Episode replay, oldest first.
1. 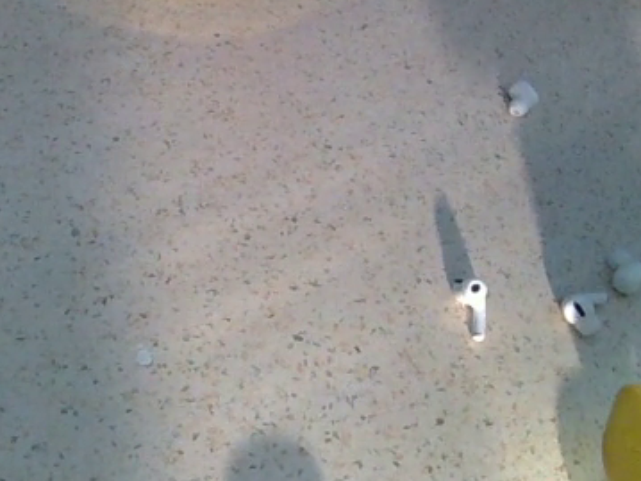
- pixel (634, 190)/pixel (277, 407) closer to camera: Pixel (277, 407)
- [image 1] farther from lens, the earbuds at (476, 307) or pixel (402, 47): Pixel (402, 47)
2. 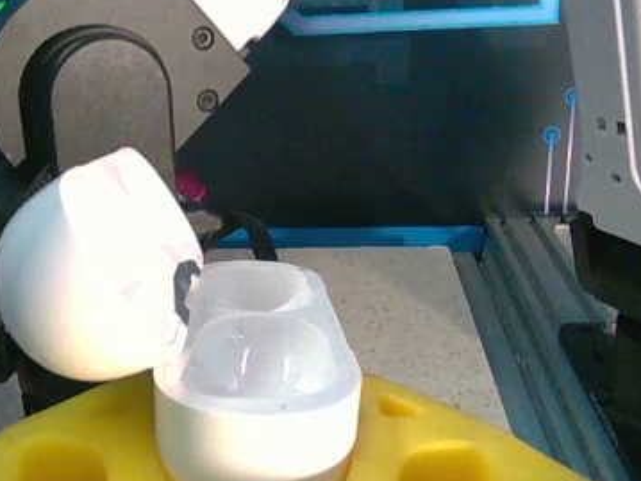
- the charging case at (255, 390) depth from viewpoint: 6.6cm
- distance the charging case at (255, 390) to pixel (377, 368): 45.5cm
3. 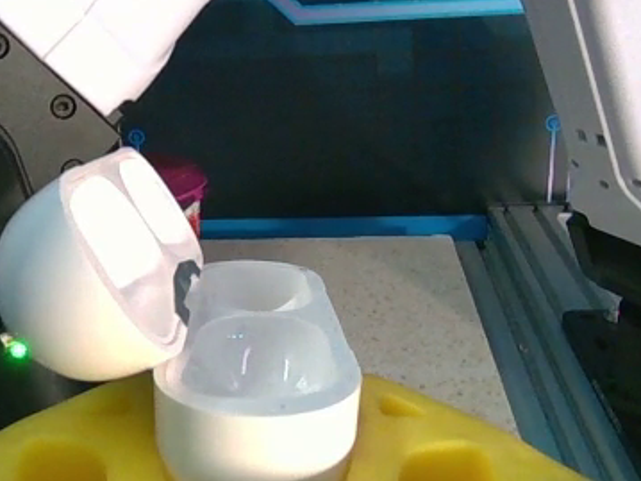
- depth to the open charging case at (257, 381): 6.7cm
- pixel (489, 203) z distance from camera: 74.0cm
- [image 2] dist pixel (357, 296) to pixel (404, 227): 16.8cm
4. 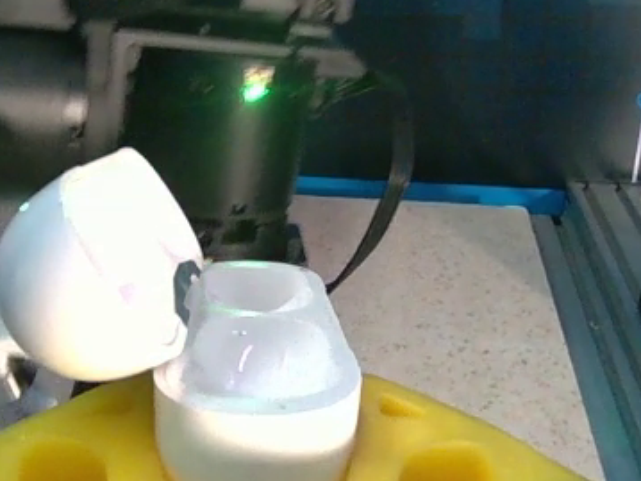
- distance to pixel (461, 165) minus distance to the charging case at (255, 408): 66.5cm
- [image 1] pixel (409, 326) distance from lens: 35.8cm
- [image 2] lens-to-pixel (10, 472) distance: 6.5cm
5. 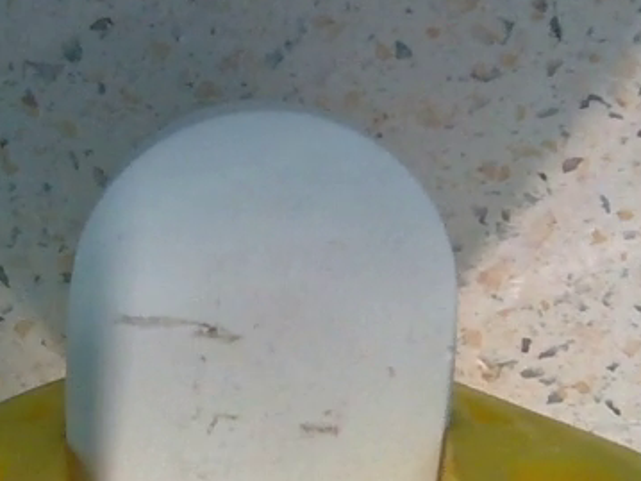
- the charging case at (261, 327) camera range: 6.5cm
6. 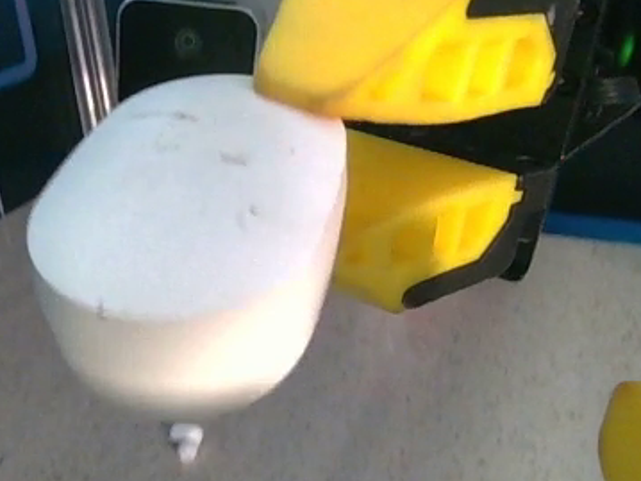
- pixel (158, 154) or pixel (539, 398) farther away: Pixel (539, 398)
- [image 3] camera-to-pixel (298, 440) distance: 6.4cm
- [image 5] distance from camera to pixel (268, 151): 6.4cm
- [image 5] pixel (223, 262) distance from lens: 6.4cm
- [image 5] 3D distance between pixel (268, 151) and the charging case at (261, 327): 1.6cm
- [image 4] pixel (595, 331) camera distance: 51.2cm
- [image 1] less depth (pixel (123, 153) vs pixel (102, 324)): Pixel (102, 324)
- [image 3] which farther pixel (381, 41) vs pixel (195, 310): Pixel (381, 41)
